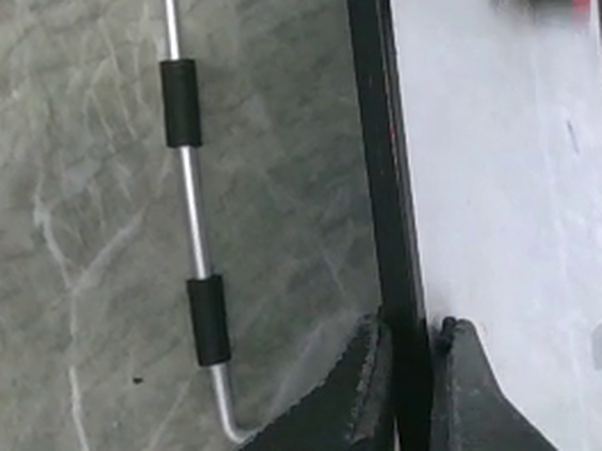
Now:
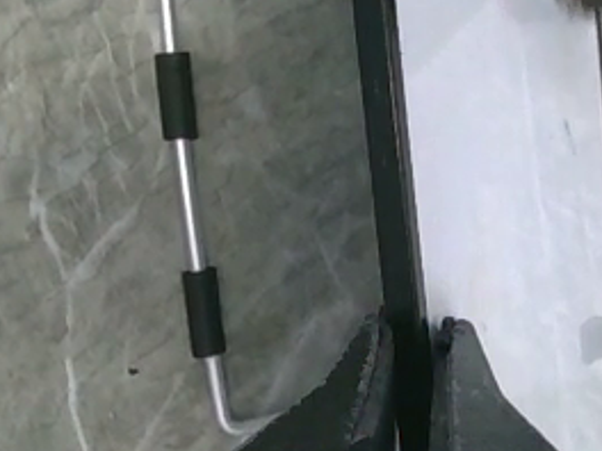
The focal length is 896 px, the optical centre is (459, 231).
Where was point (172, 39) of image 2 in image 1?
[176, 46]
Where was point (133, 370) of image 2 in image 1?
[137, 379]
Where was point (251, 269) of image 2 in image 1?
[256, 277]
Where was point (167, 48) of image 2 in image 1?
[172, 56]
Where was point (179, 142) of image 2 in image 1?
[183, 149]
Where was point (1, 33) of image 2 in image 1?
[5, 40]
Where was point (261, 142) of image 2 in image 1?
[265, 149]
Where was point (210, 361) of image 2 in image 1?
[215, 369]
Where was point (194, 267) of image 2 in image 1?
[199, 275]
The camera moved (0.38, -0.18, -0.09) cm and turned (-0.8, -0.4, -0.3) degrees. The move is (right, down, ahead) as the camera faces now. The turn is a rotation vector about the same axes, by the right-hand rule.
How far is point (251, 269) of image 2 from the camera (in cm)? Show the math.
Same point in image 1: (256, 277)
Lens distortion: small
Corrected for the turn = (256, 277) rotated by (0.8, 0.4, 0.3) degrees = (262, 263)
Disparity in x = 262 - 251 = 11 px
Pixels from centre = 262 - 459 = -197 px
Depth = (focal length * move right - pixels from centre * move ahead) / disparity = (896 * 0.38 - (-197) * (-0.09)) / 11 = (340.48 - 17.73) / 11 = 322.75 / 11 = 29.3 cm
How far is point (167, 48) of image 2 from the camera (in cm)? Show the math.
Same point in image 1: (172, 56)
Lens distortion: small
Corrected for the turn = (172, 56) rotated by (0.8, 0.4, 0.3) degrees = (179, 42)
Disparity in x = 179 - 167 = 12 px
Pixels from centre = 179 - 459 = -280 px
Depth = (focal length * move right - pixels from centre * move ahead) / disparity = (896 * 0.38 - (-280) * (-0.09)) / 12 = (340.48 - 25.2) / 12 = 315.28 / 12 = 26.3 cm
